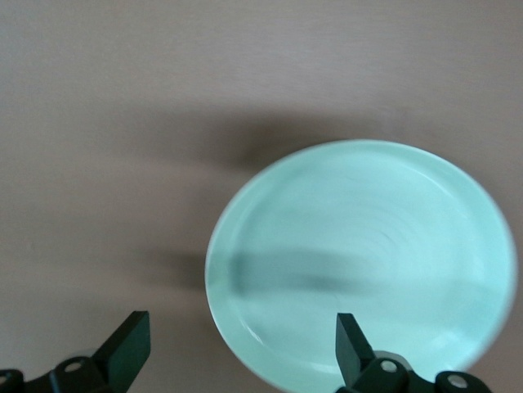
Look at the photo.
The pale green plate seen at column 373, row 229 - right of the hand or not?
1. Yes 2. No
1

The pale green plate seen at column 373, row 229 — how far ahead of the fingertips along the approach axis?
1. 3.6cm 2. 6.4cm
1

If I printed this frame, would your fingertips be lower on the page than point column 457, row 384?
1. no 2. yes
1

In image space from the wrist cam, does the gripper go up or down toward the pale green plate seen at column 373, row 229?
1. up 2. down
1

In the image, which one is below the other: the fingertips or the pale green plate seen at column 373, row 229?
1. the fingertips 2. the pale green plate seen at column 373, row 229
1

